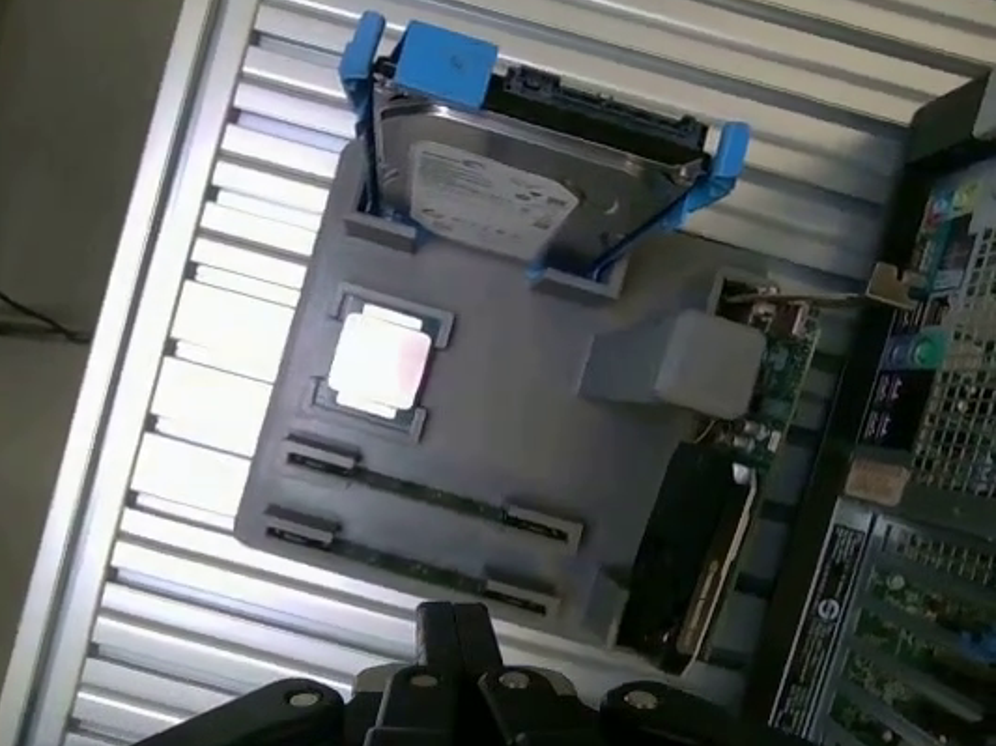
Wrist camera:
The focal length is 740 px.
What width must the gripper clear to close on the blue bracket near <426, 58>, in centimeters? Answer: Around 2.6 centimeters.
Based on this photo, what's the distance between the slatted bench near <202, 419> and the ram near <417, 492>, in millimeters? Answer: Around 113 millimeters.
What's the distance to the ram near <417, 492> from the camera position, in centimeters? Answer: Around 36.0 centimeters.
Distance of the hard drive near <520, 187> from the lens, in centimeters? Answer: Around 25.4 centimeters.
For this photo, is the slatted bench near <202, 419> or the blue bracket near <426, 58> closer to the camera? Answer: The blue bracket.
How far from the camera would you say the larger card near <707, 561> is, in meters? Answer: Around 0.289 meters.
